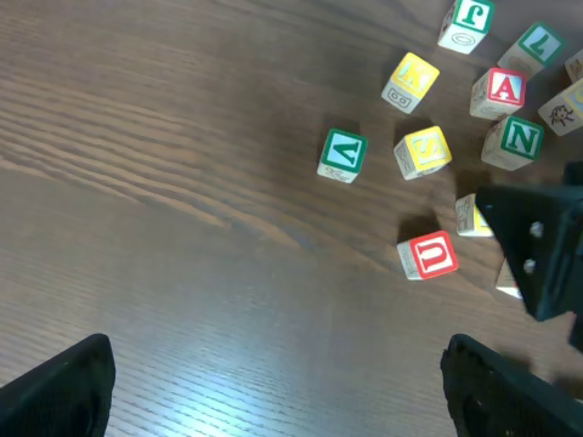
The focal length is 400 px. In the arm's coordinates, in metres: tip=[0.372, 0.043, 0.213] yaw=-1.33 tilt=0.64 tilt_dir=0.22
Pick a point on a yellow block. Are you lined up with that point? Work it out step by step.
Yellow block: pixel (415, 73)
Where the gripper would land if it went straight down: (267, 312)
Offset right in the picture ≈ 0.115 m
Offset up in the picture ≈ 0.187 m
Picture right, in the arm's axes = (cos(yaw), sin(yaw)) = (cos(-1.33), sin(-1.33)) = (0.238, -0.971)
Picture up, in the arm's axes = (-sin(yaw), cos(yaw)) = (0.971, 0.238)
Move = offset right × picture right + offset up × picture up = 0.115 × (0.238, -0.971) + 0.187 × (0.971, 0.238) = (0.209, -0.067) m
New position = tip + move = (0.372, 0.043) + (0.209, -0.067) = (0.581, -0.024) m
Length of the move = √(0.209² + (-0.067)²) = 0.219 m
Lined up (within 0.02 m)? 0.219 ≥ 0.02, so no
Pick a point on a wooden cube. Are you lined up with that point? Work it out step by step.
Wooden cube: pixel (422, 152)
Where the gripper would land if it went straight down: (267, 312)
Offset right in the picture ≈ 0.116 m
Offset up in the picture ≈ 0.122 m
Picture right, in the arm's axes = (cos(yaw), sin(yaw)) = (cos(-1.33), sin(-1.33)) = (0.238, -0.971)
Picture up, in the arm's axes = (-sin(yaw), cos(yaw)) = (0.971, 0.238)
Move = offset right × picture right + offset up × picture up = 0.116 × (0.238, -0.971) + 0.122 × (0.971, 0.238) = (0.146, -0.084) m
New position = tip + move = (0.372, 0.043) + (0.146, -0.084) = (0.518, -0.041) m
Length of the move = √(0.146² + (-0.084)²) = 0.168 m
Lined up (within 0.02 m)? 0.168 ≥ 0.02, so no
